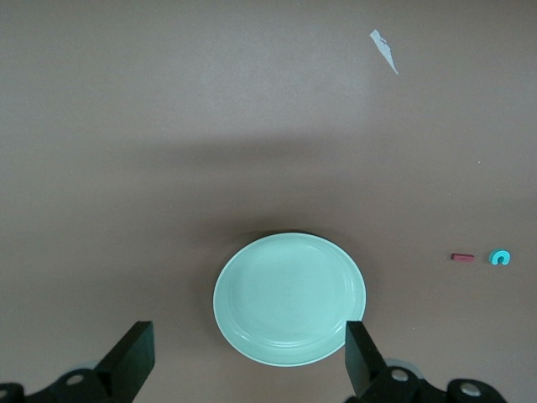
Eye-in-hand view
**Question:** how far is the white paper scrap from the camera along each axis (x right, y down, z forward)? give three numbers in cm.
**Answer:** (12.3, -18.2, 36.1)

